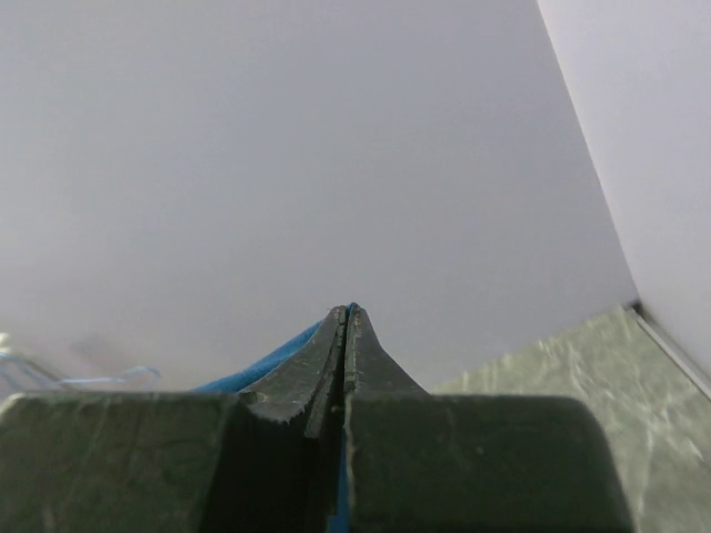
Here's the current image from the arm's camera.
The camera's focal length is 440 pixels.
Does the gap between the lens and point 331,244 exceed 120 cm? (yes/no) -> No
Does the gap between the lens and point 680,74 exceed 80 cm? (yes/no) -> No
Does the gap between the lens and point 547,157 exceed 30 cm? (yes/no) -> Yes
Does the gap between the lens and point 188,123 exceed 50 cm? (yes/no) -> Yes
Does the gap between the lens and point 524,352 exceed 210 cm? (yes/no) -> No
